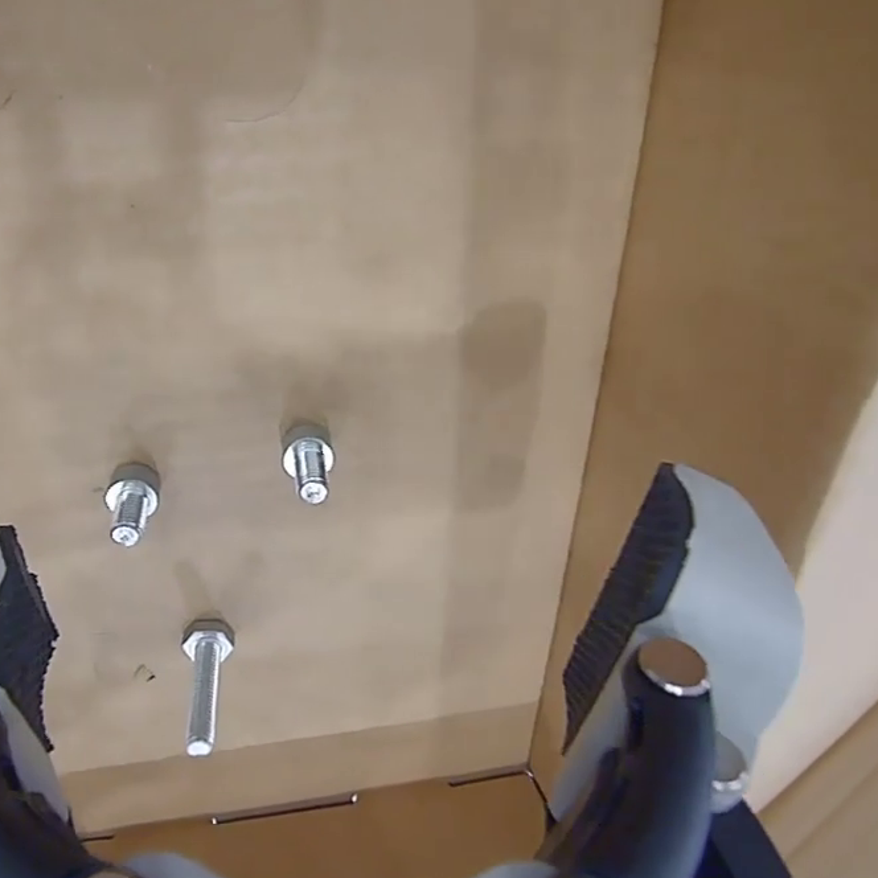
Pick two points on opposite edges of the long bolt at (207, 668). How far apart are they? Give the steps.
True span: about 3.8 cm
Edge pixels: (207, 619), (207, 755)
Apparent span = 755 - 619 = 136 px
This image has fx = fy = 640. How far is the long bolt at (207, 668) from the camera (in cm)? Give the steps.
Depth = focal length * true span / apparent span = 640 * 3.8 / 136 = 17.9 cm
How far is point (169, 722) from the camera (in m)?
0.212
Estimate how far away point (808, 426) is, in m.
0.106
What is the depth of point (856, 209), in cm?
9.1
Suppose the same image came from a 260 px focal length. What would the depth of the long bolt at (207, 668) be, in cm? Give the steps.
Depth = focal length * true span / apparent span = 260 * 3.8 / 136 = 7.3 cm
